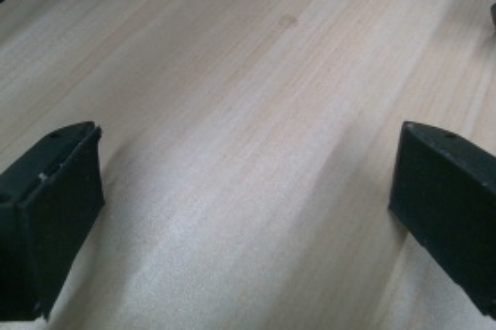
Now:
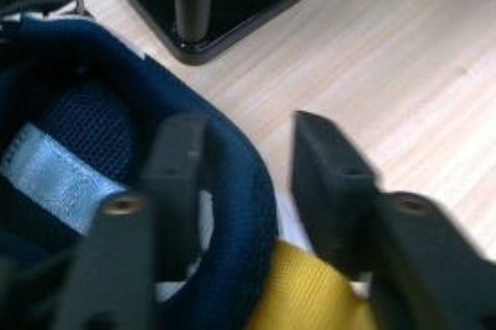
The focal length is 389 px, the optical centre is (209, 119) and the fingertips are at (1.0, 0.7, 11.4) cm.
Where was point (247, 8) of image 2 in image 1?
out of view
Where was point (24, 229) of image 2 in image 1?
out of view
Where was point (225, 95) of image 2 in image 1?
out of view
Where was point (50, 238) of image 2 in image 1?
out of view
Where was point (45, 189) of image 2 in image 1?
out of view
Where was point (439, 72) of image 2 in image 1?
[255, 29]
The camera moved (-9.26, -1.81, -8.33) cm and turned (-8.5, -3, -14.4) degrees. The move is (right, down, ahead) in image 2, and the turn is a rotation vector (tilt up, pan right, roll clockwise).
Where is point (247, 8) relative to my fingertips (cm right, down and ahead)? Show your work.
In image 1: out of view, so can't triangulate
Estimated depth ≈ 19.9 cm
Right of the camera = (x - centre x) × depth / focal length = (247 - 209) × 19.9 / 389 = 1.9 cm
Down from the camera = (y - centre y) × depth / focal length = (8 - 119) × 19.9 / 389 = -5.7 cm
Offset = (right, down, depth) - fingertips = (1.9, -5.7, 19.9) - (1.0, 0.7, 11.4) = (0.9, -6.4, 8.5) cm
Between the fingers? no
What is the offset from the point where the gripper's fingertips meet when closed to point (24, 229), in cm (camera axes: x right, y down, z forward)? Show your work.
In image 1: out of view, so can't triangulate
Estimated depth ≈ 15.7 cm
Right of the camera = (x - centre x) × depth / focal length = (24 - 209) × 15.7 / 389 = -7.5 cm
Down from the camera = (y - centre y) × depth / focal length = (229 - 119) × 15.7 / 389 = 4.4 cm
Offset = (right, down, depth) - fingertips = (-7.5, 4.4, 15.7) - (1.0, 0.7, 11.4) = (-8.5, 3.7, 4.3) cm
Between the fingers? no
